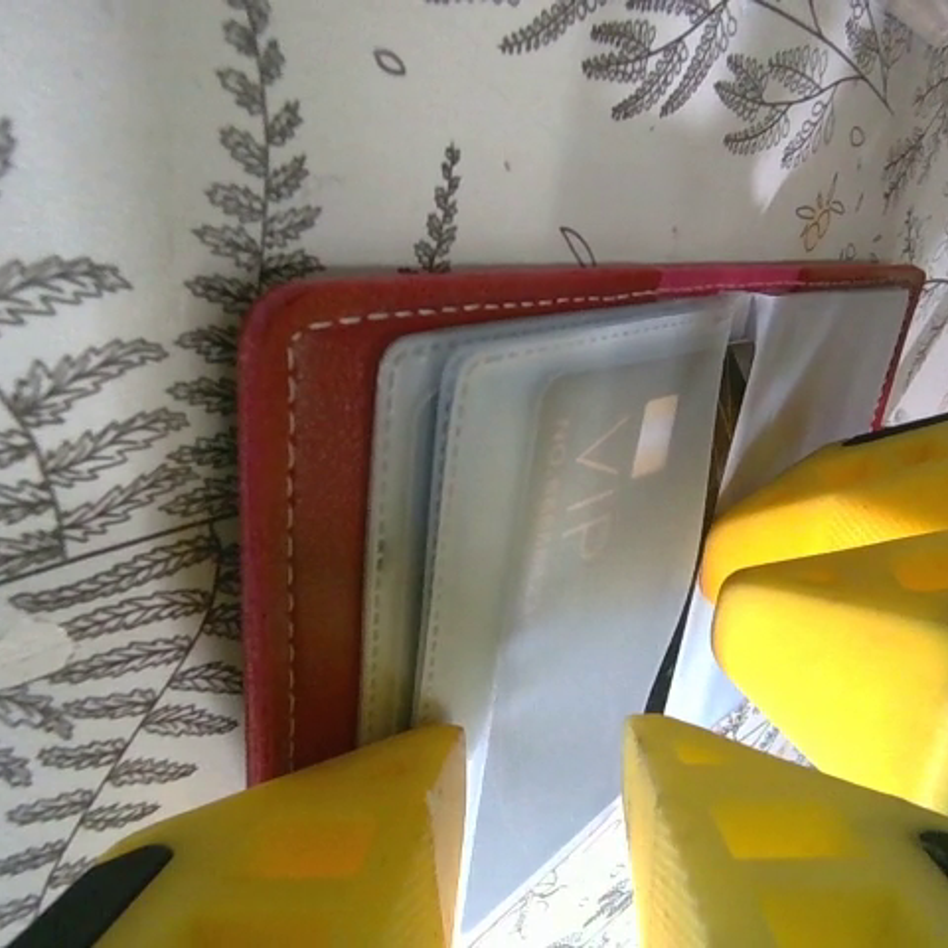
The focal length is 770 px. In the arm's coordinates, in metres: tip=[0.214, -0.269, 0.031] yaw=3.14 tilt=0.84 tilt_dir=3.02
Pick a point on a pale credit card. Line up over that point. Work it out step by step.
Pale credit card: pixel (581, 474)
Going straight down, the gripper lands at: (479, 711)
Error right in the image ≈ 0.020 m
Error up in the image ≈ 0.027 m
Image right, in the arm's axes = (cos(yaw), sin(yaw)) = (cos(3.14), sin(3.14)) = (-1.000, 0.002)
Image up, in the arm's axes = (-sin(yaw), cos(yaw)) = (-0.002, -1.000)
Move = error right * image right + error up * image up = 0.020 * (-1.000, 0.002) + 0.027 * (-0.002, -1.000) = (-0.020, -0.027) m
New position = tip + move = (0.214, -0.269) + (-0.020, -0.027) = (0.194, -0.296) m
Distance to move = sqrt((-0.020)^2 + (-0.027)^2) = 0.034 m
Already lined up (within 0.02 m)? 0.034 >= 0.02, so no
